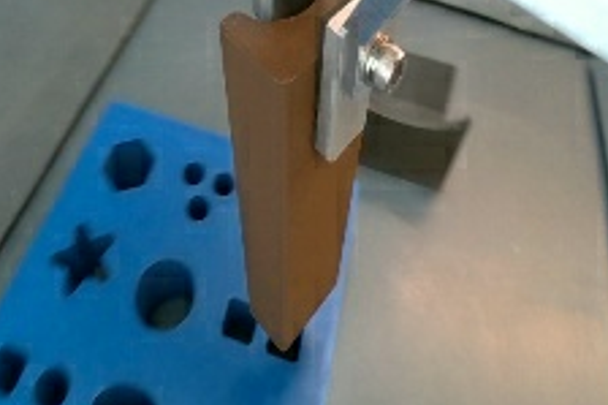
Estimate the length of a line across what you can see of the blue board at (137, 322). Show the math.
Actual size: about 22.4 cm
Endpoints: (21, 270), (321, 404)
Size in pixels = sqrt((321 - 21)^2 + (404 - 270)^2) = 329 px
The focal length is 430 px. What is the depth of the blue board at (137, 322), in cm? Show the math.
Depth = focal length * actual size / size in pixels = 430 * 22.4 / 329 = 29.3 cm
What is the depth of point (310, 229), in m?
0.182
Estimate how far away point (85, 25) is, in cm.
43.4
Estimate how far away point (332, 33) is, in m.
0.121
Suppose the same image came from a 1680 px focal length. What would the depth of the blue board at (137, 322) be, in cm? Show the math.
Depth = focal length * actual size / size in pixels = 1680 * 22.4 / 329 = 114.4 cm
